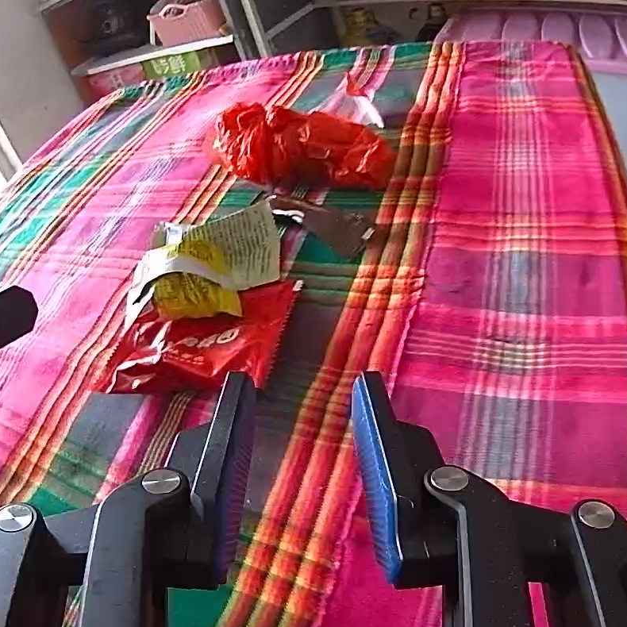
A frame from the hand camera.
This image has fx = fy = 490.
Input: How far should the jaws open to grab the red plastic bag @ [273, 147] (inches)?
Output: In reality, the red plastic bag @ [273, 147] is 1.6 inches wide.
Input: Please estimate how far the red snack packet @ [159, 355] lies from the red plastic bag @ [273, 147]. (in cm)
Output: A straight line from the red snack packet @ [159, 355] to the red plastic bag @ [273, 147] would be 14.5 centimeters long.
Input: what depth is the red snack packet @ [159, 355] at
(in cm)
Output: The red snack packet @ [159, 355] appears at a camera distance of 20.8 centimeters.
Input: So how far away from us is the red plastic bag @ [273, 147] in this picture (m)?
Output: Looking through the camera, the red plastic bag @ [273, 147] is about 0.289 meters away.
